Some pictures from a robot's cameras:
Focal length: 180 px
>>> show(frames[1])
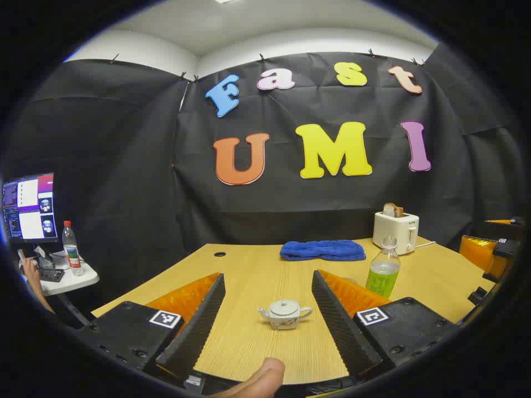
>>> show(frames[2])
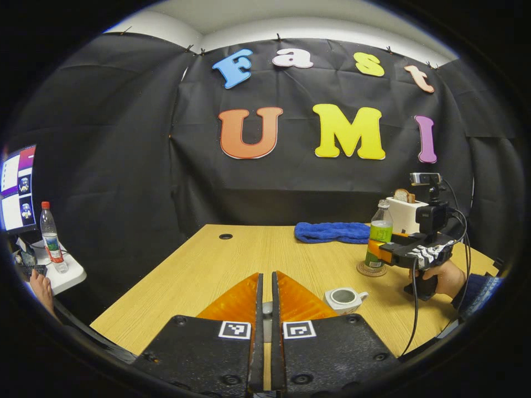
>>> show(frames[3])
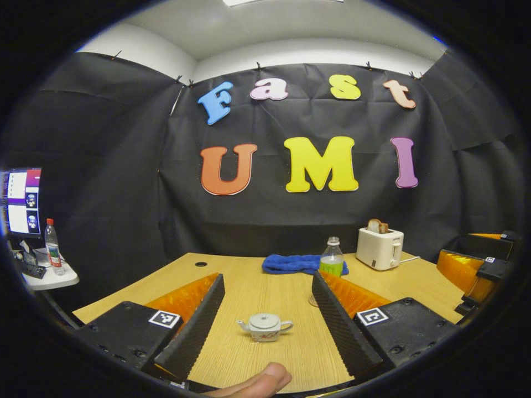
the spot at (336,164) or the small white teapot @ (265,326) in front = The small white teapot @ (265,326).
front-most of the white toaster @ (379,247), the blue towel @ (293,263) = The white toaster.
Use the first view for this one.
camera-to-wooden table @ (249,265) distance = 608 millimeters.
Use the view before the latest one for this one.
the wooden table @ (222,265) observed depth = 447 millimeters.
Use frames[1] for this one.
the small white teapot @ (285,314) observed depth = 244 millimeters.
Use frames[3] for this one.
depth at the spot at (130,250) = 677 millimeters.
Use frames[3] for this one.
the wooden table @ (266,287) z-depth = 496 millimeters.
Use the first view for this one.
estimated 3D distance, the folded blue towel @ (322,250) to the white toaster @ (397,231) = 300 millimeters.
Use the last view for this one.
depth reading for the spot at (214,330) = 266 millimeters.
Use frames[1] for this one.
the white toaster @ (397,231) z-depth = 494 millimeters.
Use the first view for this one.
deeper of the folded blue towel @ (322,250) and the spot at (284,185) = The spot at (284,185).
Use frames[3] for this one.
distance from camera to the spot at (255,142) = 877 millimeters.
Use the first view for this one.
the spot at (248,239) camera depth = 877 millimeters.
